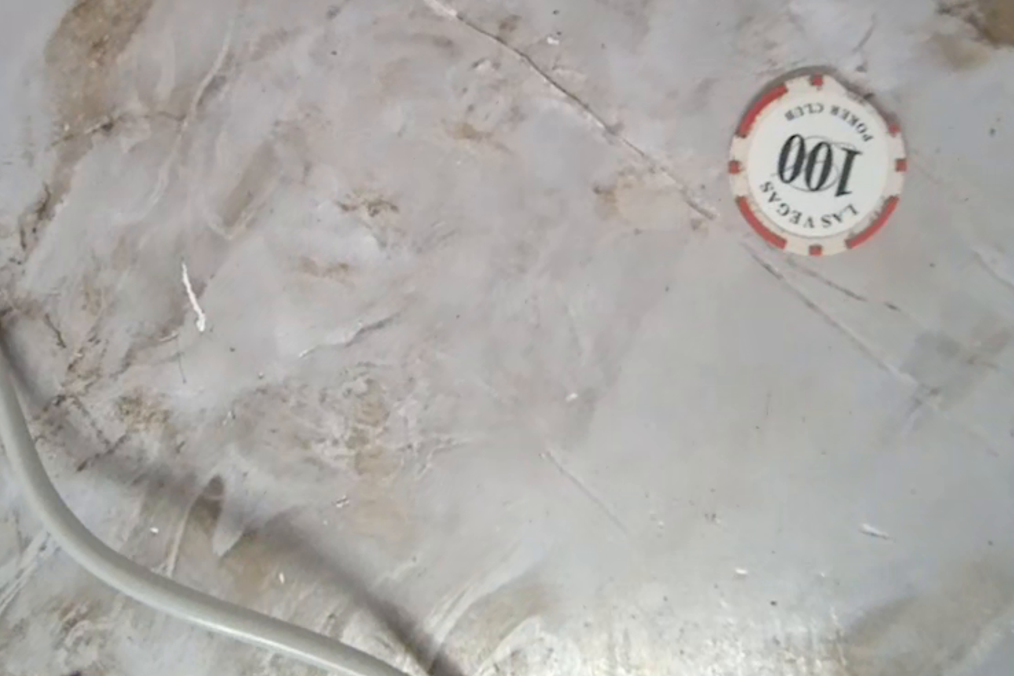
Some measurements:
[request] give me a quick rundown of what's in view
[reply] A white and red poker chip marked 100 lies upside down to the camera at the upper right of a grey, marble-look surface with brown patches and veins. A pale cable or tube curves across the lower left corner and a shadow falls near it. The rest of the surface is clear apart from small specks and marks.
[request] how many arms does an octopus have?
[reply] Eight
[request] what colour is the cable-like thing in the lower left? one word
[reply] Grey
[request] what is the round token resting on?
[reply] The round token is resting on a marble-patterned surface.
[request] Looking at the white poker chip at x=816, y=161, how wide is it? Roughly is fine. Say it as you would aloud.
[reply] forty-one millimetres
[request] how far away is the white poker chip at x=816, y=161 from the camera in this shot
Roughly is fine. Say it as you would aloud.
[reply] two hundred eighteen millimetres
